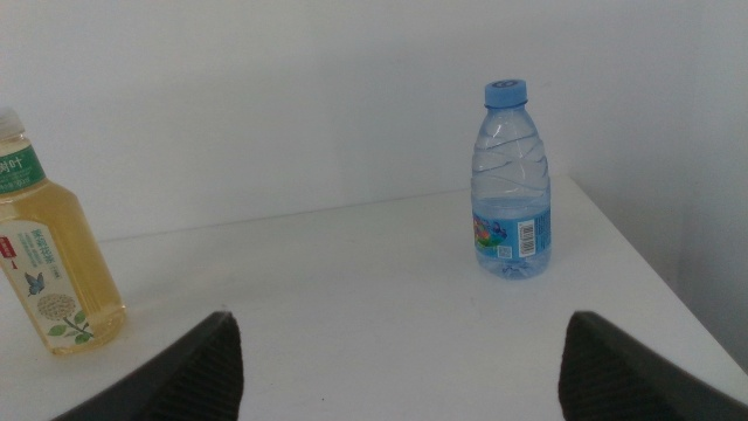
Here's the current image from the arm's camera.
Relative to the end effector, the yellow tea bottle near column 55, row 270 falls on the left.
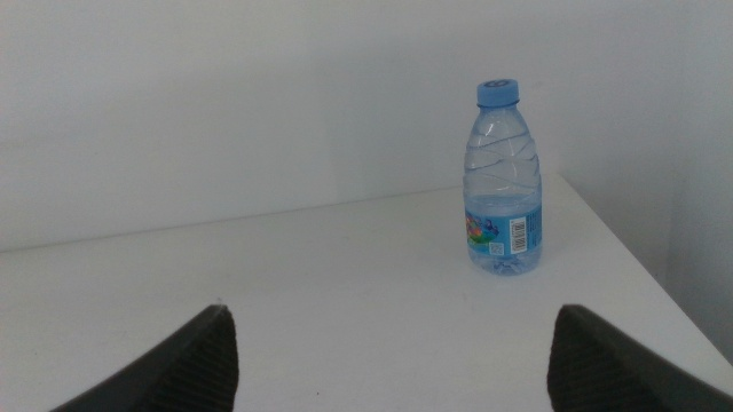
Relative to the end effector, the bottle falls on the right.
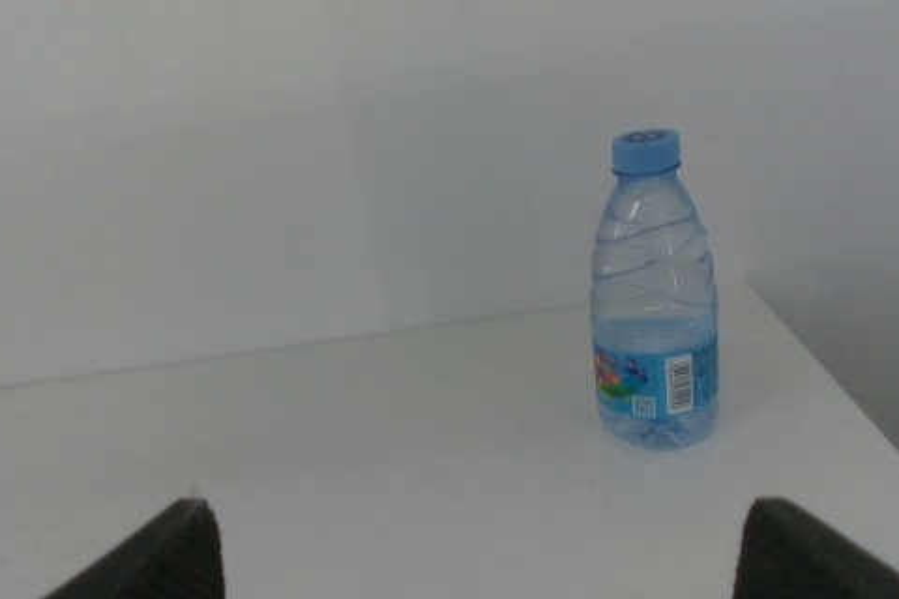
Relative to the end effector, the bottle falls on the right.
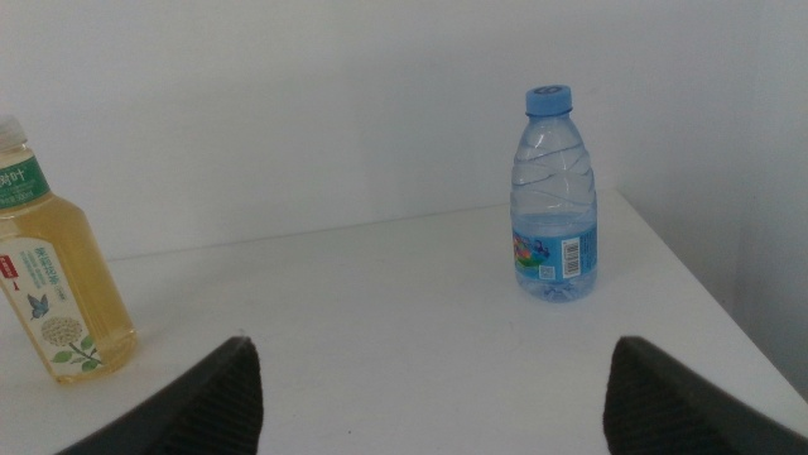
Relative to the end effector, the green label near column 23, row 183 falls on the left.
